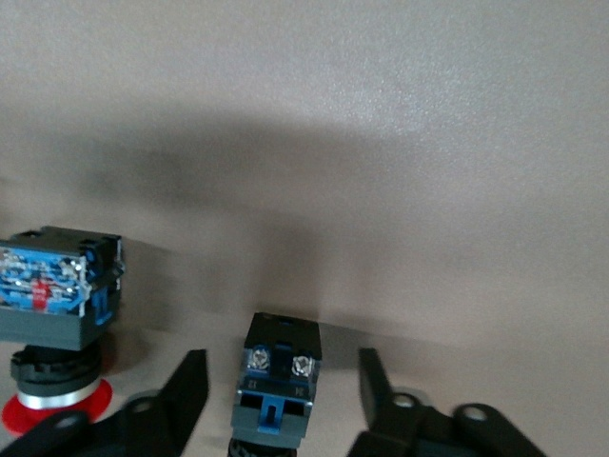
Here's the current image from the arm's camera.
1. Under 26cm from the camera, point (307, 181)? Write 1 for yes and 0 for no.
1
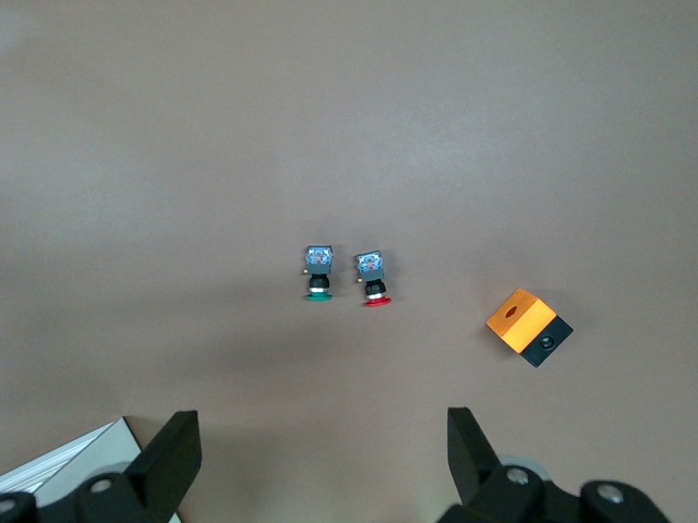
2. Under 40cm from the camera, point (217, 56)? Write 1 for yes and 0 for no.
0
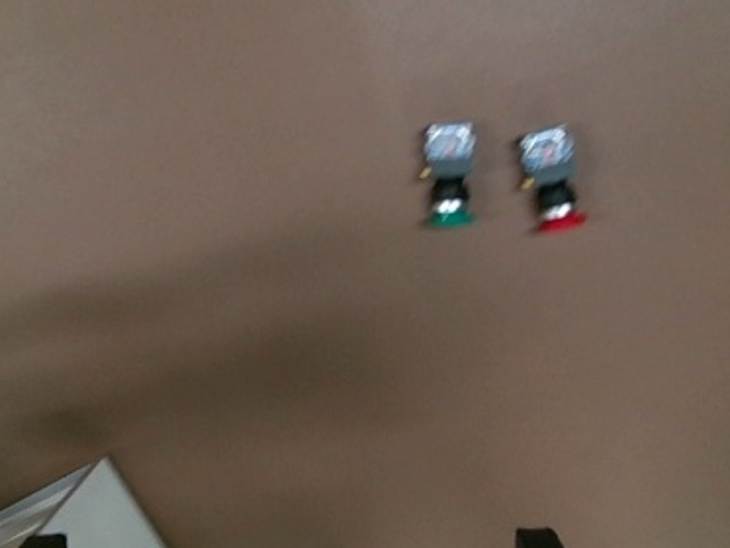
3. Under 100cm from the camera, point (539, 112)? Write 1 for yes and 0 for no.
1
